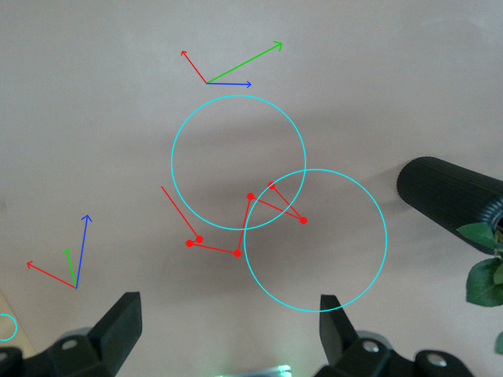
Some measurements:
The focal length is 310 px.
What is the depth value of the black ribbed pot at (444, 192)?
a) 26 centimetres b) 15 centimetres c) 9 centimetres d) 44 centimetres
d

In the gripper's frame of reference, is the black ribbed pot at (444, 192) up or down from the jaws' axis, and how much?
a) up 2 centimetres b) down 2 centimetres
a

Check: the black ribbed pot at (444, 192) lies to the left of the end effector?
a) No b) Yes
a

